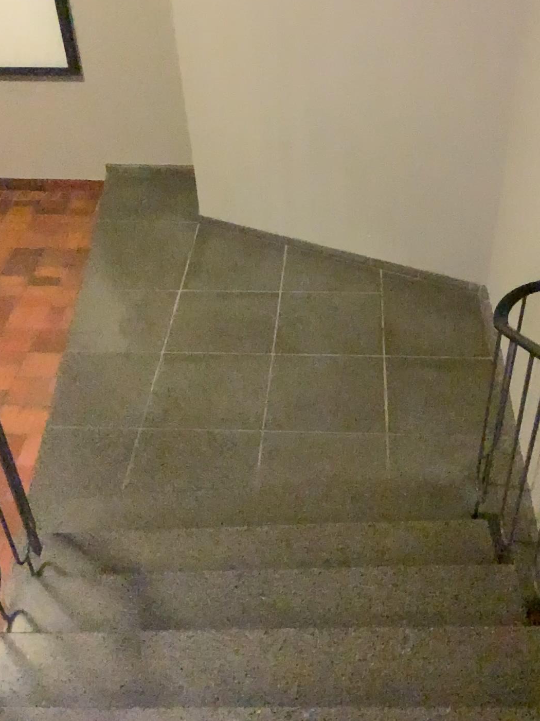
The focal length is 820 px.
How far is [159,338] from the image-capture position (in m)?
4.44

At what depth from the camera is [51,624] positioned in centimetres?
253

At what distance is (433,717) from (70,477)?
2156mm

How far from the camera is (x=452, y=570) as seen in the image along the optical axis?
279 centimetres

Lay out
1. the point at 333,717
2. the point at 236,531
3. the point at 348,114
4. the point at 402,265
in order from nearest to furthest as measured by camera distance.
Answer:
the point at 333,717, the point at 236,531, the point at 348,114, the point at 402,265

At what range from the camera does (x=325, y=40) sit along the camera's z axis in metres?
4.08

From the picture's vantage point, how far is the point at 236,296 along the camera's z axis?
15.4 feet

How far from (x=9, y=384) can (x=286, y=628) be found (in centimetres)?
248

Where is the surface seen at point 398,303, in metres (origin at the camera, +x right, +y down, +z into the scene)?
(0.72, -0.32, 4.56)

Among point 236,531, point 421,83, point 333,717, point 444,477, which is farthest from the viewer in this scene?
point 421,83

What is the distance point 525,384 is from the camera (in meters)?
3.15

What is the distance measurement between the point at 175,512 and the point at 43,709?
1261 mm

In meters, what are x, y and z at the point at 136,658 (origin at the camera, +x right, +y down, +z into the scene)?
(-0.37, 0.82, 2.33)

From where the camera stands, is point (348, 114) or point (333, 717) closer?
point (333, 717)

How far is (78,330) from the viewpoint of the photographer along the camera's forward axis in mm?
4525

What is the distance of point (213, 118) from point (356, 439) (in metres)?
2.12

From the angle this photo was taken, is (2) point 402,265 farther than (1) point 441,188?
Yes

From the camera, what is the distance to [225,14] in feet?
13.9

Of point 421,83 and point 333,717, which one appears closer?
point 333,717

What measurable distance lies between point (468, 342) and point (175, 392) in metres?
1.55

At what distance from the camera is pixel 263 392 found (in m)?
4.09

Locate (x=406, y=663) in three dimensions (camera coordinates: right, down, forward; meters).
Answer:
(0.37, 0.82, 2.27)

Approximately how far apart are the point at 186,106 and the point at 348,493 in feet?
8.30
